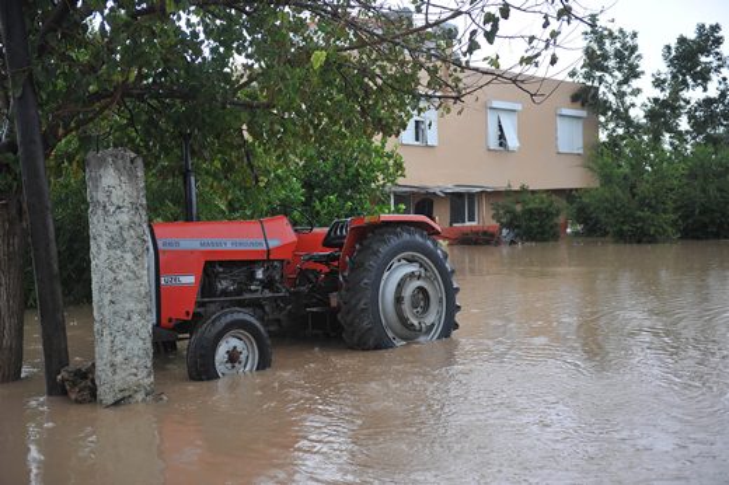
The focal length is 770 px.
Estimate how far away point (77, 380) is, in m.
5.426
